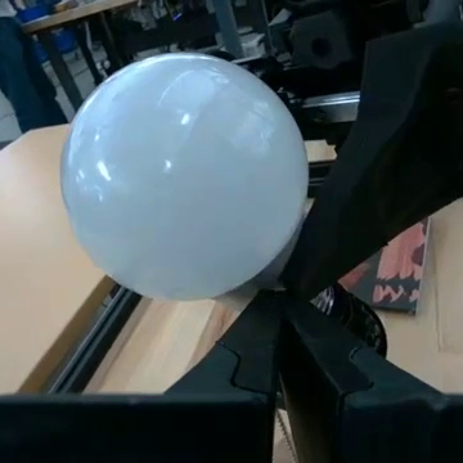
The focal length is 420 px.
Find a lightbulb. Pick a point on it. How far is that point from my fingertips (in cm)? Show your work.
Where the fingertips would meet: pixel (277, 308), depth ~ 11.0 cm
Lightbulb: pixel (185, 158), depth ~ 9.2 cm
Forward = object depth - fingertip depth = 9.2 - 11.0 = -1.8 cm
Right of the fingertips ~ -2.2 cm
Down from the fingertips ~ -3.6 cm
Total distance = sqrt(forward**2 + right**2 + down**2) = sqrt((-1.8)**2 + (-2.2)**2 + (-3.6)**2) = 4.6 cm
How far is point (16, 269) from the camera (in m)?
0.646
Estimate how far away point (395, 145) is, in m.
0.118
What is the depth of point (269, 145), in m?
0.096
